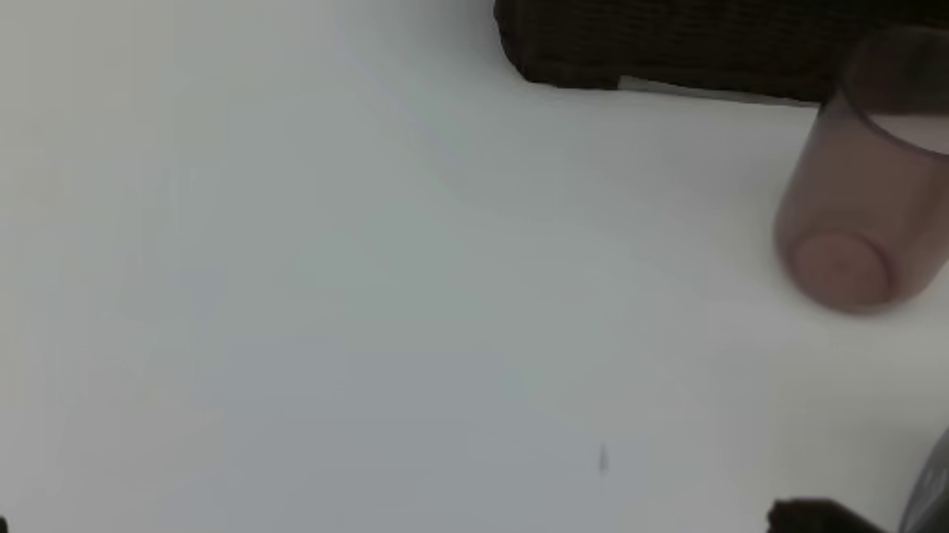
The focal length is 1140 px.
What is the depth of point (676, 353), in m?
0.446
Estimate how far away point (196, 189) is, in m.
0.493
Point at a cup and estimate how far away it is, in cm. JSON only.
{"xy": [863, 215], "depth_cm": 41.7}
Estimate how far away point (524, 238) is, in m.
0.481
